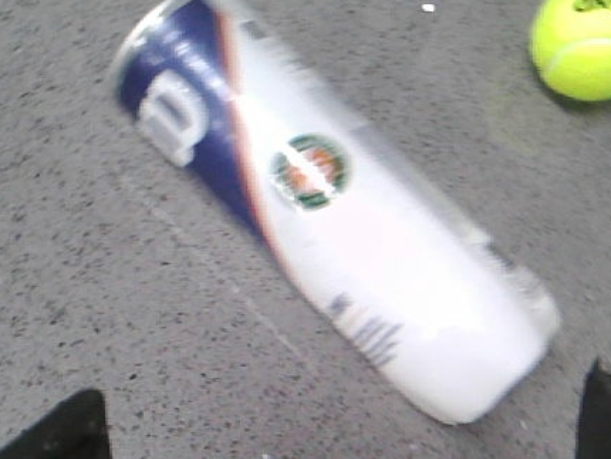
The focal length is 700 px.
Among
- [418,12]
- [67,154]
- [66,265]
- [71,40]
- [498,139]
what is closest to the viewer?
[66,265]

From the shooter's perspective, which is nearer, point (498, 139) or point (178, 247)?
point (178, 247)

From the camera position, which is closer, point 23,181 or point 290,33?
point 23,181

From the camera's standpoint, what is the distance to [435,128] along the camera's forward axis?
0.386 m

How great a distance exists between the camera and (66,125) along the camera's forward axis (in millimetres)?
343

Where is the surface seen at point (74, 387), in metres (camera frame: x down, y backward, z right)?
(0.066, -0.297, -0.096)

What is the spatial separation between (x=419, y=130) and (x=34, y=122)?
0.196m

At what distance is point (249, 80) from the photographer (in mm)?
284

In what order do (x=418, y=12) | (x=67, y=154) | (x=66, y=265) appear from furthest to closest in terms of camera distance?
(x=418, y=12), (x=67, y=154), (x=66, y=265)

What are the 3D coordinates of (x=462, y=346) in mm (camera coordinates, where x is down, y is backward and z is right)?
(45, -266, 60)

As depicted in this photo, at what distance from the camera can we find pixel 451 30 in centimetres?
41.6

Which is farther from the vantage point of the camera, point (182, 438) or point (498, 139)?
point (498, 139)

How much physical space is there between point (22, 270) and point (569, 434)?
0.262 meters

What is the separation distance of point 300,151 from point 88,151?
118mm

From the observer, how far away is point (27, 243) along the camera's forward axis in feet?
1.040

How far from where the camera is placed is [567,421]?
33.2cm

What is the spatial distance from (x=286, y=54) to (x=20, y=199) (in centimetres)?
13.8

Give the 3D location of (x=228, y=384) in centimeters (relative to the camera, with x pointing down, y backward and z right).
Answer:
(6.8, -30.8, -3.4)

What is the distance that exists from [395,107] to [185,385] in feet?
0.616

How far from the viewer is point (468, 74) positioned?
0.405 metres

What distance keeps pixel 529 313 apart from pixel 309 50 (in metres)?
0.196

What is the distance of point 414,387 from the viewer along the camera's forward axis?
0.272 m

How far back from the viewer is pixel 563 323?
0.352 m
